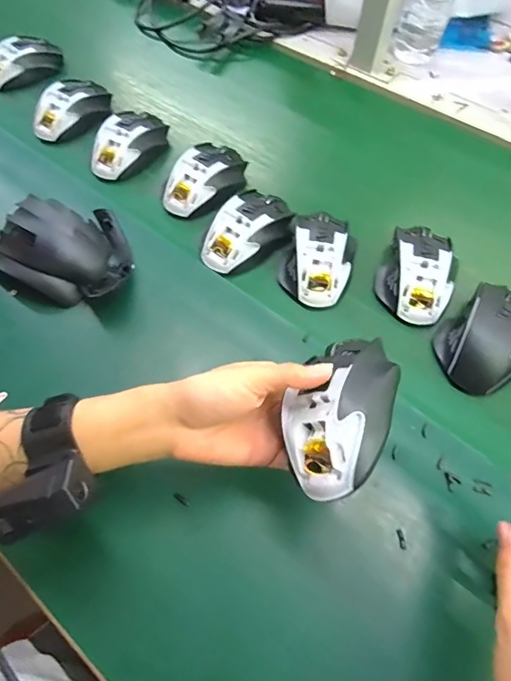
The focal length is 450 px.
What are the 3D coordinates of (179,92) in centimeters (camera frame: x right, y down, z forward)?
(-11.0, -36.0, 62.5)

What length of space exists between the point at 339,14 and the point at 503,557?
720 mm

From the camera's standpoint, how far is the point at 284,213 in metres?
0.480

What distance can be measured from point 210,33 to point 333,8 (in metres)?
0.187

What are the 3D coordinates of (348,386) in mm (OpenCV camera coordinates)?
(58, 28, 287)

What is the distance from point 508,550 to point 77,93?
25.39 inches

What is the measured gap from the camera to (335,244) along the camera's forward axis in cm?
45.0

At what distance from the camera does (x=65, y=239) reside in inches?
16.75

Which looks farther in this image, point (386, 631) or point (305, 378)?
point (386, 631)

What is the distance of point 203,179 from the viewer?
0.495 metres

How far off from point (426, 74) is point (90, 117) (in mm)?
485

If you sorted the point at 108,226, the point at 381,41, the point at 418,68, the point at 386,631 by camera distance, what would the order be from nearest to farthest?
the point at 386,631 < the point at 108,226 < the point at 381,41 < the point at 418,68

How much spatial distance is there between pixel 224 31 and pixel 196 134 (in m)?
0.210

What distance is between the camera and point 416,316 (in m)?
0.444

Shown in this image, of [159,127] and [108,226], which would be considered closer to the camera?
[108,226]

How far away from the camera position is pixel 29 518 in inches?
10.69

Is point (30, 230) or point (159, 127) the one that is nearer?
point (30, 230)

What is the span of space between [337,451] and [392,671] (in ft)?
0.564

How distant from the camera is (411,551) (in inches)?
13.77

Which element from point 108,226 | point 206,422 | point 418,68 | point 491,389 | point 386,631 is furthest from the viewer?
point 418,68

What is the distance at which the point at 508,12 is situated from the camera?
2.274ft

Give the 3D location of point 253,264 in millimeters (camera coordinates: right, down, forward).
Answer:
(-3, -82, 471)

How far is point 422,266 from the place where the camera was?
443 millimetres
